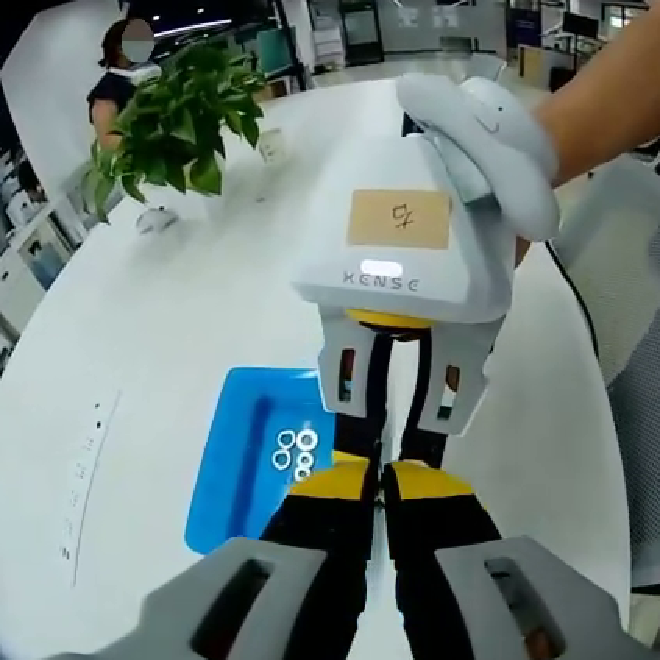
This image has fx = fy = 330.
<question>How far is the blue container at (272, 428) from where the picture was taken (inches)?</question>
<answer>The blue container at (272, 428) sits about 11.3 in away.</answer>
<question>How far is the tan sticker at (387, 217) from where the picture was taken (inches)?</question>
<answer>The tan sticker at (387, 217) sits about 3.1 in away.</answer>
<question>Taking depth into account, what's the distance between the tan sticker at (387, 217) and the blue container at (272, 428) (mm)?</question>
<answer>266 mm</answer>
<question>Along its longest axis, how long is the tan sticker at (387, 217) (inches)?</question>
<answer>Looks like 1.0 in.</answer>
